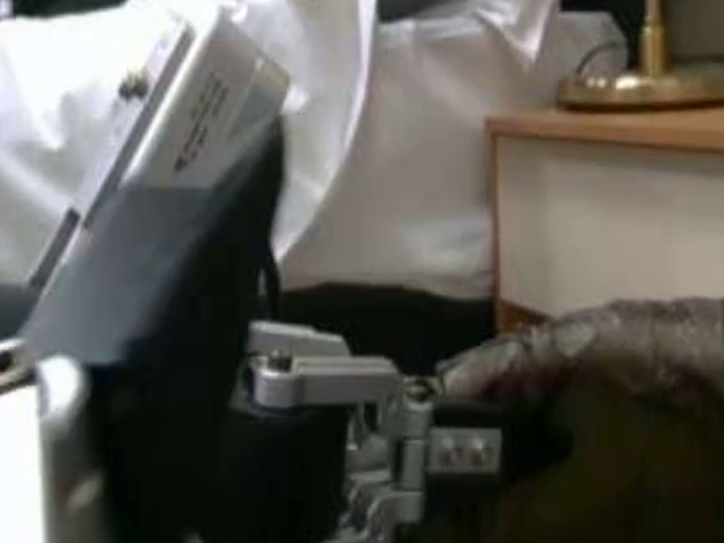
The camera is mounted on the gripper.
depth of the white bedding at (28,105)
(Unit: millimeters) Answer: 624 mm
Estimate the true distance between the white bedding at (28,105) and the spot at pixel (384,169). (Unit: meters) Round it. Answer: 0.35 m
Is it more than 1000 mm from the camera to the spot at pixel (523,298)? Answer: No
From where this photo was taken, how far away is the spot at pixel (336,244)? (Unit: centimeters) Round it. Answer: 81 cm
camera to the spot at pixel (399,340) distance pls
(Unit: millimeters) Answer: 872 mm
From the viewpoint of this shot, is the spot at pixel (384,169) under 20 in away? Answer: No
